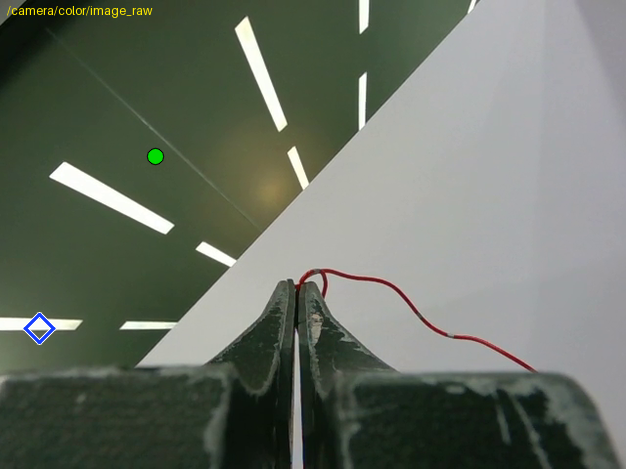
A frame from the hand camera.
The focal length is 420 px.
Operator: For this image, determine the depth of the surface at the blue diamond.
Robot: 1.322 m
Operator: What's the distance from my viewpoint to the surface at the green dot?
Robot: 1.158 m
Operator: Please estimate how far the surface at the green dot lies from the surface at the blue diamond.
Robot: 0.697 m
